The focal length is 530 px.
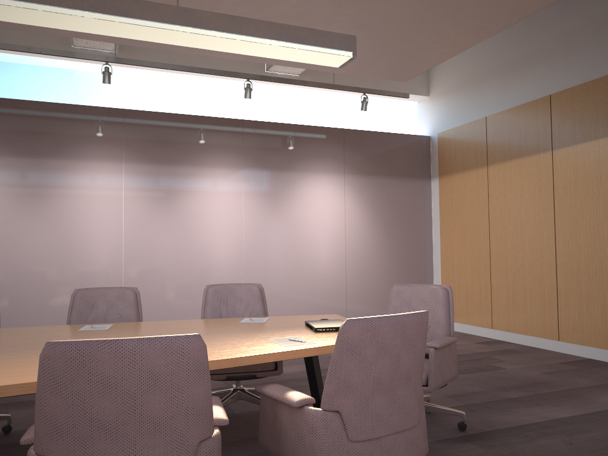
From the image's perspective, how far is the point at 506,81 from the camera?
694cm

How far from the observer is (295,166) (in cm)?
752

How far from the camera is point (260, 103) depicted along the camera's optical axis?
7.71 m

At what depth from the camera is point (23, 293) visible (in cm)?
612

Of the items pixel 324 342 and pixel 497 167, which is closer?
pixel 324 342

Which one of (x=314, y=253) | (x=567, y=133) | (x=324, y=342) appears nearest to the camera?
(x=324, y=342)

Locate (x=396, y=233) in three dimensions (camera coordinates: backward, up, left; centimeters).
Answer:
(-812, -9, -142)

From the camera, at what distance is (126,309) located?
392cm

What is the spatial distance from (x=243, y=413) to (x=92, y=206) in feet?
12.1

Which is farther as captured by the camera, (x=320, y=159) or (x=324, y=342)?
(x=320, y=159)

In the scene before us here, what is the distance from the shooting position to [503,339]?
6.95 m

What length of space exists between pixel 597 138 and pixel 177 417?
5.63 m

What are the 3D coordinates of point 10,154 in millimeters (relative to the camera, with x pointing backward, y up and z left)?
(-6132, 861, 3420)

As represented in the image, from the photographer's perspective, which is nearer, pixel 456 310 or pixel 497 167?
pixel 497 167

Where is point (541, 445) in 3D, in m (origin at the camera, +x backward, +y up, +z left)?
(-3.22, -1.33, -1.45)

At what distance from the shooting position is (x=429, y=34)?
4.63 metres

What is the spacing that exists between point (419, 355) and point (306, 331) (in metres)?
0.95

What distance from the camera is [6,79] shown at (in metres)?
6.45

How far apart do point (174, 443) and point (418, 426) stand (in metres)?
1.06

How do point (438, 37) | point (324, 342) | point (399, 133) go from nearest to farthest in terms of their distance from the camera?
point (324, 342) → point (438, 37) → point (399, 133)

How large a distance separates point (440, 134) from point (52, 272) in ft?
19.1

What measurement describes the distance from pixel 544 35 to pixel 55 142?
6.03 meters

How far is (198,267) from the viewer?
692 cm
